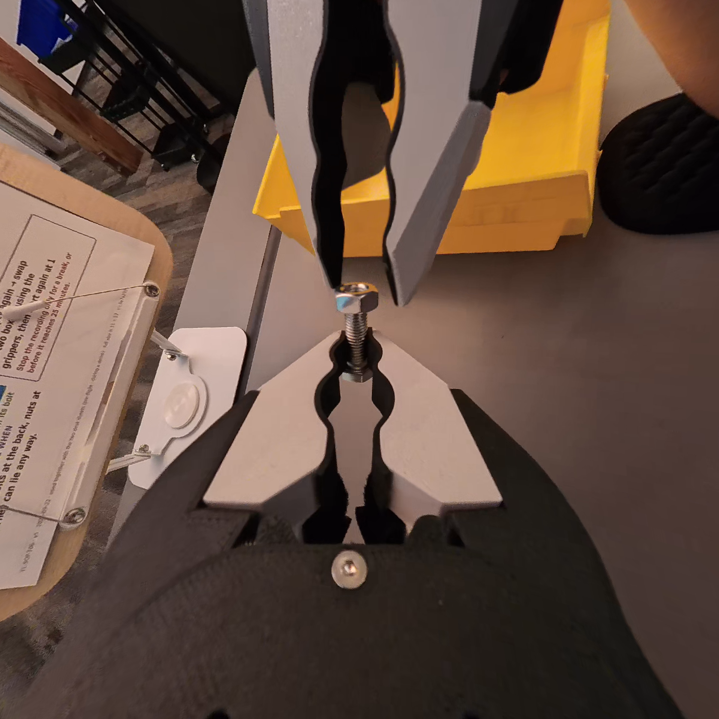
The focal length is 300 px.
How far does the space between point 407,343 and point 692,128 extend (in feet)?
0.934

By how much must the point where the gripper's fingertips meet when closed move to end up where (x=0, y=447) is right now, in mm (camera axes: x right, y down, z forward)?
(-257, 77, 64)

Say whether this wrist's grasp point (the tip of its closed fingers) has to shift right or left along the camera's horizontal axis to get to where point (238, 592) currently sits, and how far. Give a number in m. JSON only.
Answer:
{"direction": "left", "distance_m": 0.018}

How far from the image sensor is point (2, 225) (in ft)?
0.739

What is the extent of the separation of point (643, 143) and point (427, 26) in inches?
12.00

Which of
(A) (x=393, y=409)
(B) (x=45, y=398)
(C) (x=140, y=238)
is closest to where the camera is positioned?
(A) (x=393, y=409)

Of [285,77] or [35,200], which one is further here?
[35,200]

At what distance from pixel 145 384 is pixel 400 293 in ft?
6.280

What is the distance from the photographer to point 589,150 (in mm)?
238

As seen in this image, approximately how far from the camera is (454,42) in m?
0.073

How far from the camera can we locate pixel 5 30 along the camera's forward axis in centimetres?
290.0

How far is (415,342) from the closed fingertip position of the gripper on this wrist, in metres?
0.167

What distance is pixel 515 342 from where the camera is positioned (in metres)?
0.271

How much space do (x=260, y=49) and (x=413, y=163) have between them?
0.072 m

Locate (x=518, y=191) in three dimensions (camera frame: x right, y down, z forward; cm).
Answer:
(11.0, -11.7, 20.9)

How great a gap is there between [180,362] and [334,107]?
423 millimetres

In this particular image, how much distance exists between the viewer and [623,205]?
254mm

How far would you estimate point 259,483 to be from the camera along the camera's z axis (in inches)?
2.68

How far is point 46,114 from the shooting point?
196.4cm

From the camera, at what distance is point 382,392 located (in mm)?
102

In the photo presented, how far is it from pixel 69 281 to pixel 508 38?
12.81 inches

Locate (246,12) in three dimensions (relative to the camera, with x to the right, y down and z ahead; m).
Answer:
(-0.038, -0.117, 0.102)

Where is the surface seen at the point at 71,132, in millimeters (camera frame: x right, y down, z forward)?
(-1982, -1561, 2077)

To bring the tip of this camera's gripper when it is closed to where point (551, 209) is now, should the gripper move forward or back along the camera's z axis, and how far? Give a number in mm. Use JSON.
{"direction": "forward", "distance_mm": 71}

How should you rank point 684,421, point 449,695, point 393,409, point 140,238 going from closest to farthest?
point 449,695 → point 393,409 → point 684,421 → point 140,238

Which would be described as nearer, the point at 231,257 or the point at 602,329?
the point at 602,329

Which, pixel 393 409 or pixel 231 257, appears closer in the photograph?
pixel 393 409
